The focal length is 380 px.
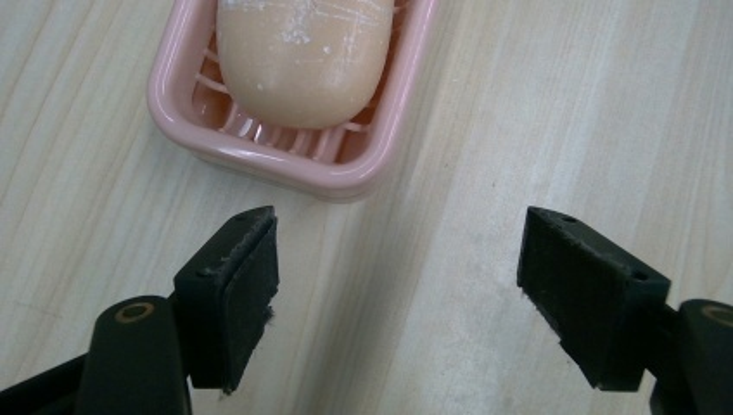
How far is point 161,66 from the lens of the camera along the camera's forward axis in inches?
4.80

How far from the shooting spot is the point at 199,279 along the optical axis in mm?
65

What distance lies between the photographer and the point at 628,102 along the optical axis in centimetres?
16.1

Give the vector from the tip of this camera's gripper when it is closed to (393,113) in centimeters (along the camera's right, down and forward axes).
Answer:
(-0.1, -3.8, 0.9)

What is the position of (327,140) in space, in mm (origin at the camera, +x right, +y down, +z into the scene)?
(-14, -24, 137)

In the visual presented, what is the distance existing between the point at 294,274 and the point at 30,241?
0.106m

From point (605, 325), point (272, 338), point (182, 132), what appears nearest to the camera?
point (605, 325)

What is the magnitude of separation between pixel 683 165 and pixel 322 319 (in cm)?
16.6

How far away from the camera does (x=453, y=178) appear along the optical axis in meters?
0.156

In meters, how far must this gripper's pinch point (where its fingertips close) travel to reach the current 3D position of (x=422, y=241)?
0.042

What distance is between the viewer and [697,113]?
161mm

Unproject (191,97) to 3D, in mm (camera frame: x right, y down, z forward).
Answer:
(-61, -39, 131)

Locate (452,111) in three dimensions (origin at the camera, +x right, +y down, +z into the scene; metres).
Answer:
(0.036, -0.040, 0.158)

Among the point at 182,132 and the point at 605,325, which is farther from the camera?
the point at 182,132

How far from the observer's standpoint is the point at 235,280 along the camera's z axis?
70 millimetres

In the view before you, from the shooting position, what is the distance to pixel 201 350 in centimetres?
6.8

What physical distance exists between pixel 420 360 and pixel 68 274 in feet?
0.474

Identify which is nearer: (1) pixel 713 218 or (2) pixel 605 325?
(2) pixel 605 325

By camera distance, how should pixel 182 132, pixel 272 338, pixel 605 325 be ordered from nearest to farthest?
1. pixel 605 325
2. pixel 182 132
3. pixel 272 338

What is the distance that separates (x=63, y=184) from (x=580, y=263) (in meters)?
0.183

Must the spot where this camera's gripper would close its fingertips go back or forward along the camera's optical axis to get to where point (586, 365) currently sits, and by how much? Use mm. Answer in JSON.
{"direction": "back", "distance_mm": 39}

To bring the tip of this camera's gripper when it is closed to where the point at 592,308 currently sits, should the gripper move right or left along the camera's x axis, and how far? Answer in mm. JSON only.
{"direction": "right", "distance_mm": 35}

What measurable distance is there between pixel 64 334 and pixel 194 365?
11.8 centimetres

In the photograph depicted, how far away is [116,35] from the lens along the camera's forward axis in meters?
0.155

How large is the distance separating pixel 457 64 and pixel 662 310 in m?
0.123

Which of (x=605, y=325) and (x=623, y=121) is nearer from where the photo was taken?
(x=605, y=325)

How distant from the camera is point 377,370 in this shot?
0.149 meters
